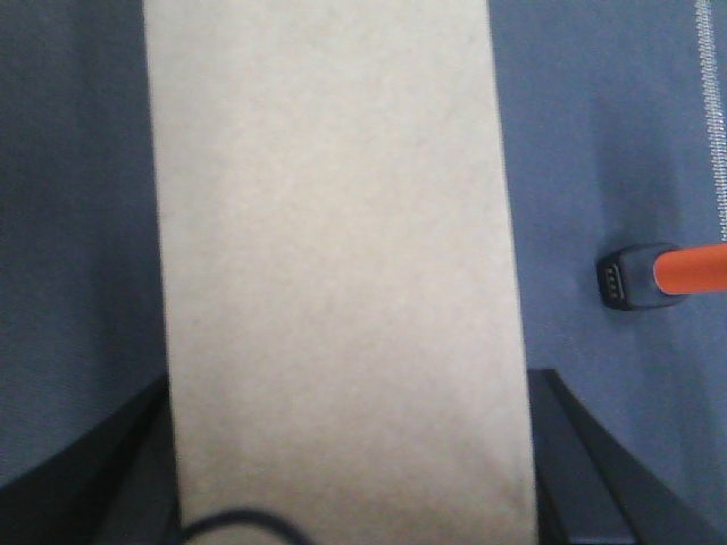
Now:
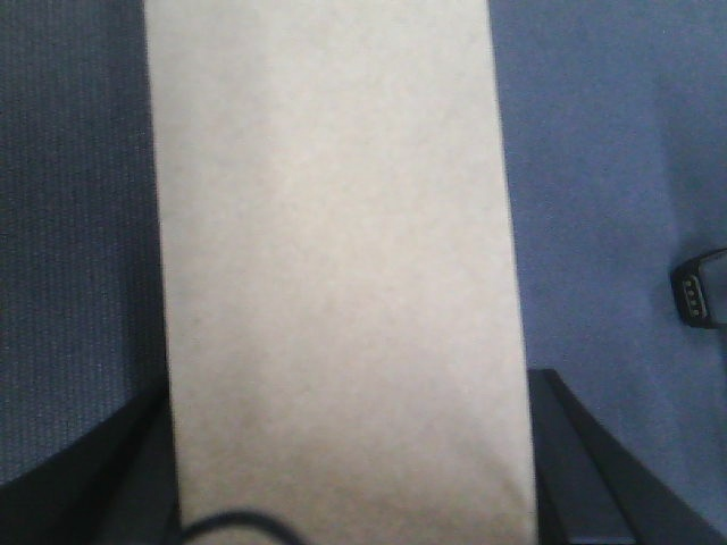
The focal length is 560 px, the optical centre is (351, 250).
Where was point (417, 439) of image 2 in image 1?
moved
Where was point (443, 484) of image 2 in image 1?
moved
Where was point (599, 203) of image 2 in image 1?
[539, 199]
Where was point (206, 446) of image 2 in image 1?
moved
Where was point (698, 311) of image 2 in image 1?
[616, 294]
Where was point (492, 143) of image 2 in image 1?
moved
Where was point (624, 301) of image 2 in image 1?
[555, 282]
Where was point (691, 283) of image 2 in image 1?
[612, 270]
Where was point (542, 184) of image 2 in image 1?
hidden
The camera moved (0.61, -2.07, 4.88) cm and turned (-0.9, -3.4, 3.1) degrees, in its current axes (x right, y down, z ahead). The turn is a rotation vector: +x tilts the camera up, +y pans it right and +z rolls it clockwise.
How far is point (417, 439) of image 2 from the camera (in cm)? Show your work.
Same point in image 1: it moved, so can't triangulate
Depth: about 7.7 cm
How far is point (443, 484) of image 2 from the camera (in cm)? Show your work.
Same point in image 1: it moved, so can't triangulate
Depth: about 7.7 cm
